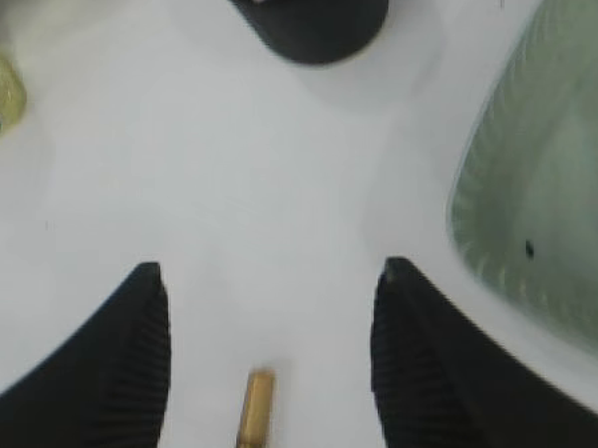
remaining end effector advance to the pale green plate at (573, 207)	177 millimetres
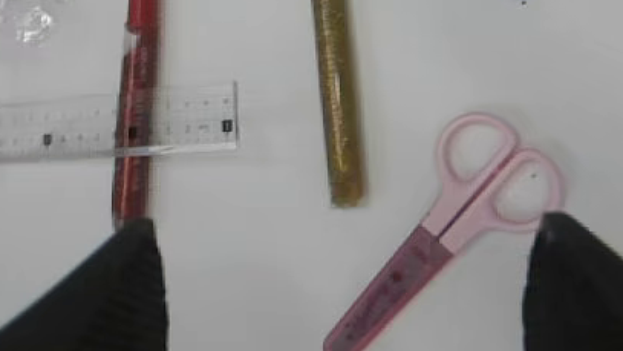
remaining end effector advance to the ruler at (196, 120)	187 millimetres
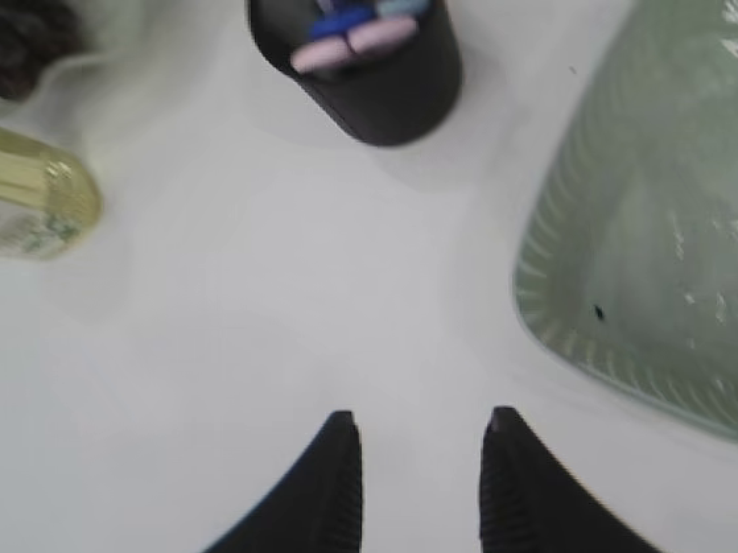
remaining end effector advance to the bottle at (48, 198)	247 millimetres
